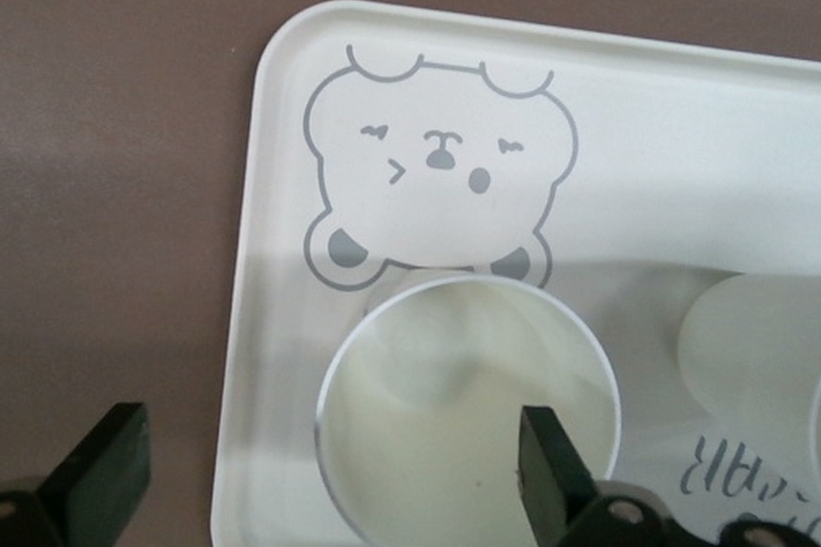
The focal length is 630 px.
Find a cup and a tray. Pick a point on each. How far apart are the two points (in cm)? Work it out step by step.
Cup: pixel (427, 385), depth ≈ 23.4 cm
Tray: pixel (615, 171), depth ≈ 24.0 cm
Gap across the image ≈ 10.8 cm
Depth gap = 24.0 − 23.4 = 0.6 cm
Straight-line distance = √(gap across the image² + depth gap²) = √(10.8² + 0.6²) = 10.8 cm
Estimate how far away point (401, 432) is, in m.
0.218
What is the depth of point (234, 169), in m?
0.233
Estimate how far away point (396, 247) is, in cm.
23.5
